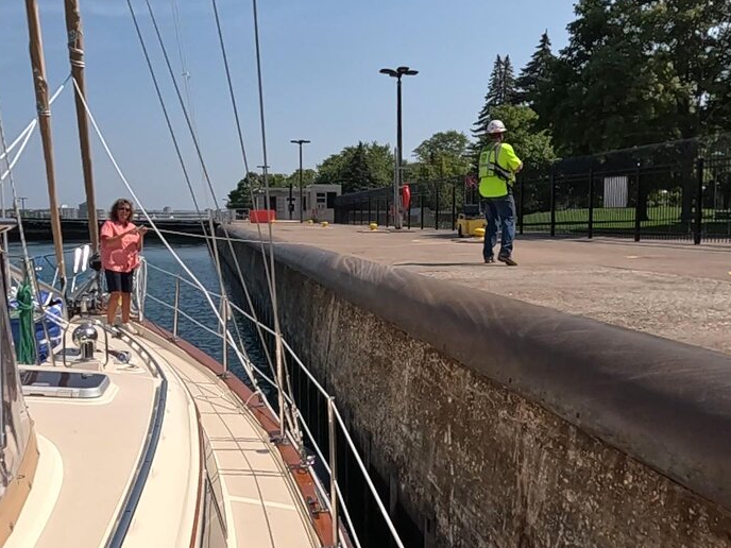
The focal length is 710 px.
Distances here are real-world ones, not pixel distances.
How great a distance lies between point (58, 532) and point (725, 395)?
81.8 inches

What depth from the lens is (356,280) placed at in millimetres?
6631

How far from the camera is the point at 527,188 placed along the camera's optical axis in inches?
902

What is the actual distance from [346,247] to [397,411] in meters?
8.13

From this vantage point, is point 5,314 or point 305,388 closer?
point 5,314

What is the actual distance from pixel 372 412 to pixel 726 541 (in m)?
4.25

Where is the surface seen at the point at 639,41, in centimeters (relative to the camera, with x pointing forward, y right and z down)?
(2843, 1125, -951)

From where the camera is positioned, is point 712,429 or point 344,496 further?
point 344,496

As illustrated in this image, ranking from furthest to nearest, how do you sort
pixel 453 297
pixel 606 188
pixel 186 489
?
pixel 606 188 → pixel 453 297 → pixel 186 489

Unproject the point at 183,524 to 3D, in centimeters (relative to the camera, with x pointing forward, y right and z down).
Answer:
(239, -59, 82)

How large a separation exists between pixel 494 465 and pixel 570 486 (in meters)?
0.77

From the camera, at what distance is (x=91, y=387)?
366 centimetres

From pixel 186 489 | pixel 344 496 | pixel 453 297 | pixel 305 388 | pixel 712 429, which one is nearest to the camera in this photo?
pixel 712 429

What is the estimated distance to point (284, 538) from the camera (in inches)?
119

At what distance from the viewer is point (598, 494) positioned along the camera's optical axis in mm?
2777

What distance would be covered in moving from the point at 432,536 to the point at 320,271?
4529mm

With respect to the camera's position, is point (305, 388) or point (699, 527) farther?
point (305, 388)

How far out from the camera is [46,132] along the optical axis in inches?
198

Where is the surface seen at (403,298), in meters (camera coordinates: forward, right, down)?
(5.06, 0.28, 0.18)

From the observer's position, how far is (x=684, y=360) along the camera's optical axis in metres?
2.45

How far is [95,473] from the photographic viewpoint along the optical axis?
2.68m

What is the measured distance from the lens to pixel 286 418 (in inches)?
181

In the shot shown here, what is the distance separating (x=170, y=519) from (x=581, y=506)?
5.27ft
